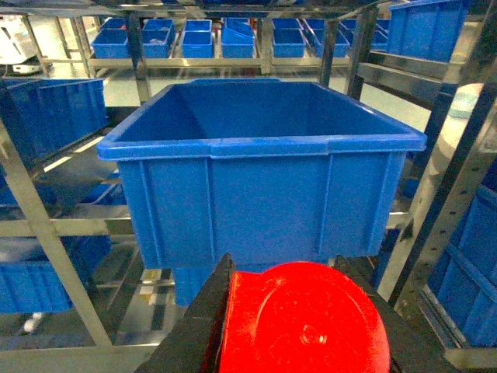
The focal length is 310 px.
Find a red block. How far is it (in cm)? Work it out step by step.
Pixel: (303, 318)
Endpoints: (226, 317), (380, 317)
Apparent size = 380 - 226 = 154 px
True size: about 3.2 cm
Depth = focal length * true size / apparent size = 310 * 3.2 / 154 = 6.4 cm
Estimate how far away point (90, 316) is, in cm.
72.1
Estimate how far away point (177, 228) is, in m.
0.368
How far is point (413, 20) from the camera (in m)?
0.878
